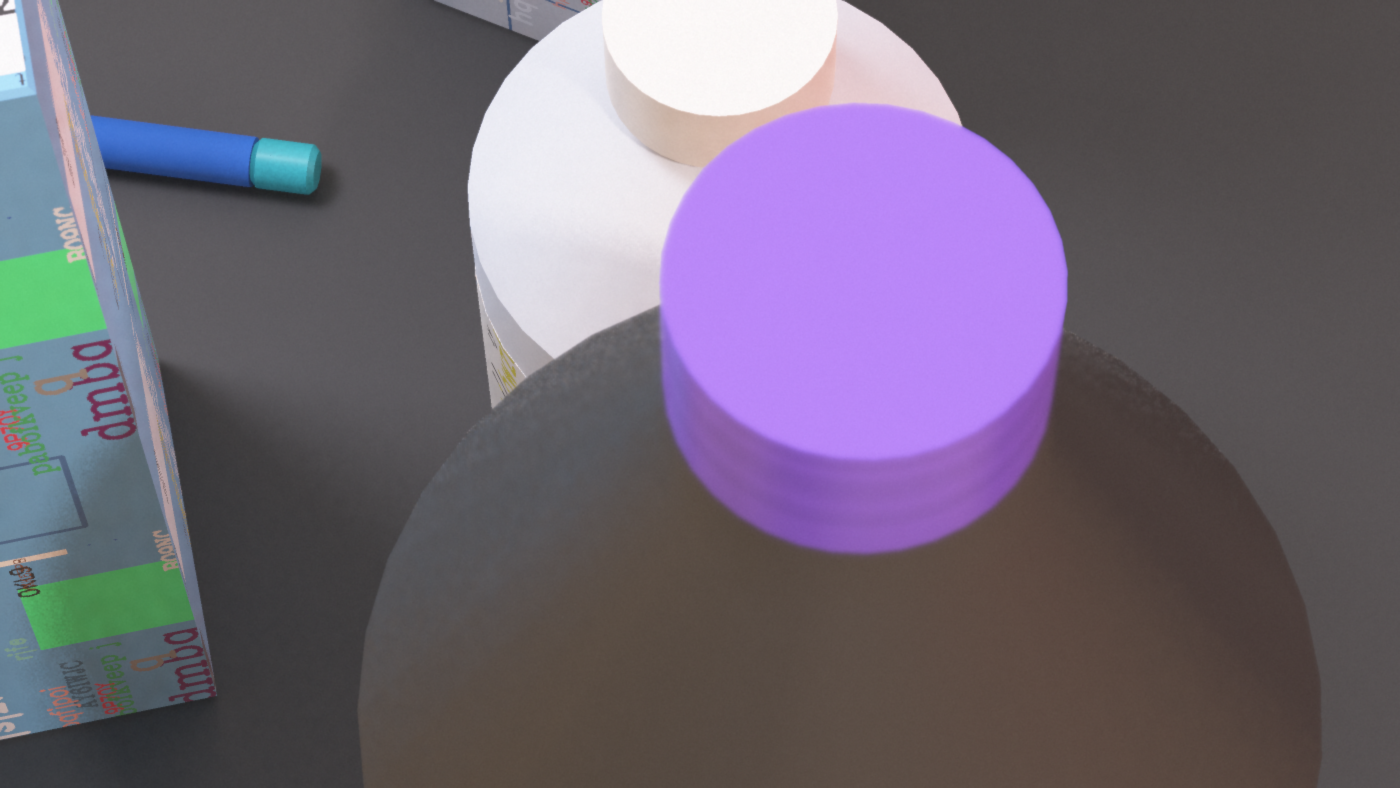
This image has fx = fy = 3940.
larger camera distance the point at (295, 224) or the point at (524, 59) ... point at (295, 224)
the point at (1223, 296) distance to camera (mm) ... 643
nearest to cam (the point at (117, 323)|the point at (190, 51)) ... point at (117, 323)
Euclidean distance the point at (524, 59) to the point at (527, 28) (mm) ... 117
